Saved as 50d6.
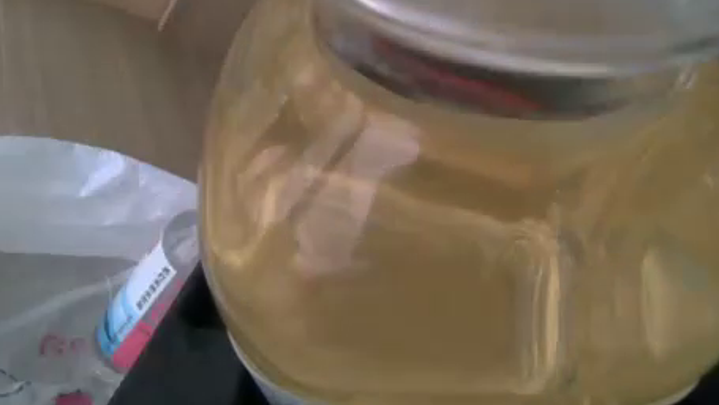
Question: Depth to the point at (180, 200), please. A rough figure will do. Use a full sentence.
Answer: The estimated depth of the point at (180, 200) from the camera is 45 centimetres.

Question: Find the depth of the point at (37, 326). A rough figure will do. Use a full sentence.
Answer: The camera's distance to the point at (37, 326) comes out to 38 centimetres.

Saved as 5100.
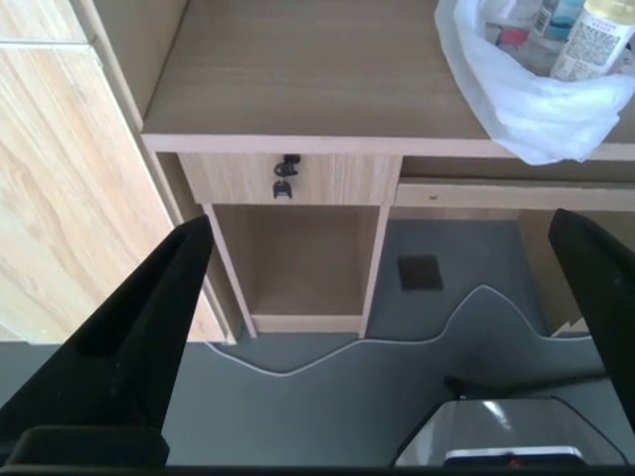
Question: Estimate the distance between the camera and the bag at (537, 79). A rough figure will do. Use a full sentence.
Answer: In camera coordinates, the bag at (537, 79) has a depth of 46 centimetres.

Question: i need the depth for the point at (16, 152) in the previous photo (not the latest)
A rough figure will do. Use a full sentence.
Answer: Relative to the camera, the point at (16, 152) in the previous photo (not the latest) sits at a depth of 38 centimetres.

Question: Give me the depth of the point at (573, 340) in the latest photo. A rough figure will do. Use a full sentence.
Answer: The camera sees the point at (573, 340) in the latest photo at a depth of 111 centimetres.

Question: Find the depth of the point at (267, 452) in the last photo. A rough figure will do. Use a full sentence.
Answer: The point at (267, 452) in the last photo sits 97 centimetres from the camera.

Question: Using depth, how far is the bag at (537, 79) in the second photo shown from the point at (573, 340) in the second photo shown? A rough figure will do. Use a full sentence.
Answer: From the bag at (537, 79) in the second photo shown to the point at (573, 340) in the second photo shown it is 90 centimetres.

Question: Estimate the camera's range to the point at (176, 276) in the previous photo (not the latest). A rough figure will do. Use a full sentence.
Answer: The distance from the camera to the point at (176, 276) in the previous photo (not the latest) is 31 centimetres.

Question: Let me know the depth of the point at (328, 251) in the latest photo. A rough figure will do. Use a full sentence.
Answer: Along the camera's viewing axis, the point at (328, 251) in the latest photo is 113 centimetres out.

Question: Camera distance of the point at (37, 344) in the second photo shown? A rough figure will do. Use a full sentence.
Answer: Looking through the camera, the point at (37, 344) in the second photo shown is about 112 centimetres away.

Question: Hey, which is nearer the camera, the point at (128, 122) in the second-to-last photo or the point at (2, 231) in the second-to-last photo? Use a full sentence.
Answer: Of the point at (128, 122) in the second-to-last photo and the point at (2, 231) in the second-to-last photo, the camera is closer to the point at (2, 231) in the second-to-last photo.

